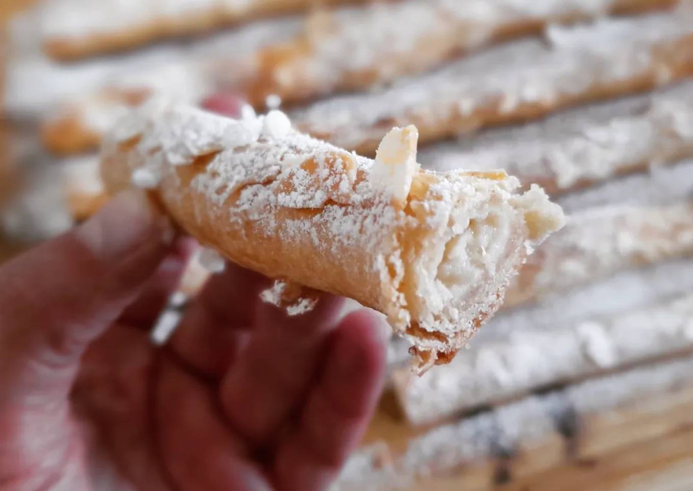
Estimate how far from the lens the cream filling is. I need it in cm.
14.7 centimetres
Say which is nearer to the lens: the rolled pastry at [337, 215] or pixel [182, 144].
The rolled pastry at [337, 215]
Does pixel [342, 200] fall at a range of less than 9 centimetres from the camera?
No
What's the z-distance of pixel [208, 144] from the camera? I need it in cm.
18.0 centimetres
Give me the depth of pixel [283, 189]. I need it in cm.
16.1 centimetres
